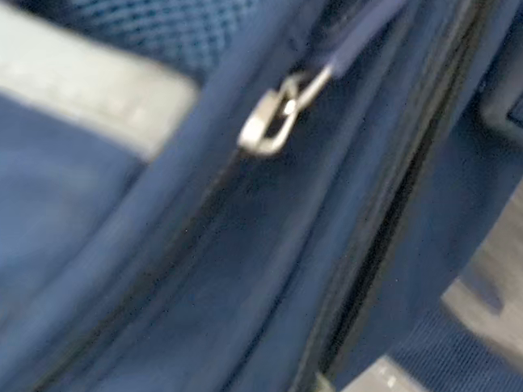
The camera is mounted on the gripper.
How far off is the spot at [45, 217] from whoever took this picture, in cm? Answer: 6.2 centimeters
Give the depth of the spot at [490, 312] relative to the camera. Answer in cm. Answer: 18.1 centimeters
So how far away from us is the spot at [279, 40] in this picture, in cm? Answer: 6.7 centimeters
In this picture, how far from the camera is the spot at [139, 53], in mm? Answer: 66 millimeters
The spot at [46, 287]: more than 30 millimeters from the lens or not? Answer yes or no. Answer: Yes
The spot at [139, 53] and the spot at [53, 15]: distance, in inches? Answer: 0.5 inches
